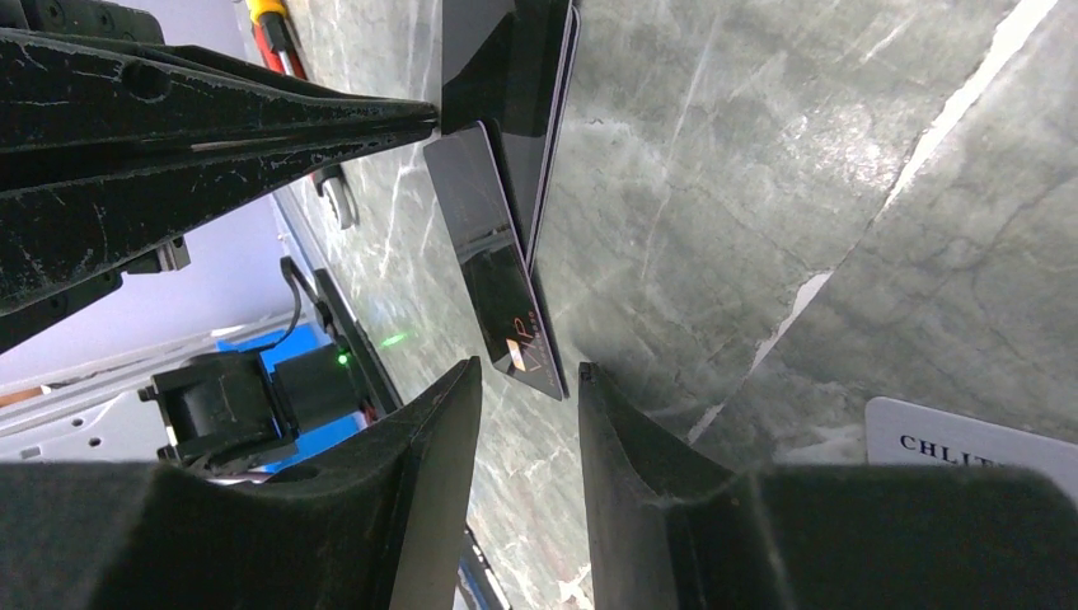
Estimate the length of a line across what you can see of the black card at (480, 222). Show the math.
Actual span ≈ 8.6 cm
Edge pixels: (453, 134), (530, 385)
Apparent span = √((530 - 453)² + (385 - 134)²) = 263 px
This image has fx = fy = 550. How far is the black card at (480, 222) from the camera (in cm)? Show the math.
Distance from the camera = focal length × actual span / apparent span = 550 × 8.6 / 263 = 18.0 cm
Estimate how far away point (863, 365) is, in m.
0.082
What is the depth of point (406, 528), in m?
0.073
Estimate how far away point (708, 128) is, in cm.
9.2
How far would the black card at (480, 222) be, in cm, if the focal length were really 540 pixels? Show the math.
Distance from the camera = focal length × actual span / apparent span = 540 × 8.6 / 263 = 17.7 cm
